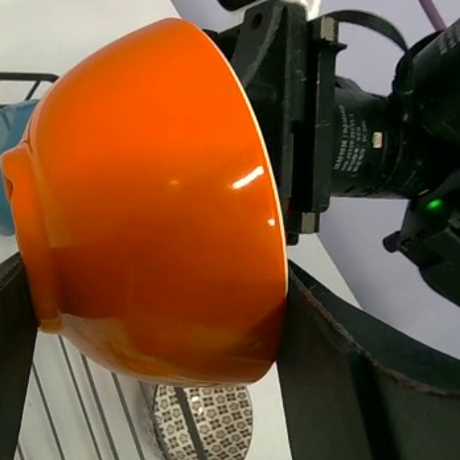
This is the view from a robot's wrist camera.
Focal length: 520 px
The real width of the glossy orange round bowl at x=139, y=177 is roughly 6.2 cm.
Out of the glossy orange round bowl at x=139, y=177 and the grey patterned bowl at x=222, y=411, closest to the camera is the glossy orange round bowl.
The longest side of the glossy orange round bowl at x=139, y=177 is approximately 9.0 cm.
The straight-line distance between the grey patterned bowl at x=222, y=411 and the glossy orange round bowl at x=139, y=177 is 44.0 cm.
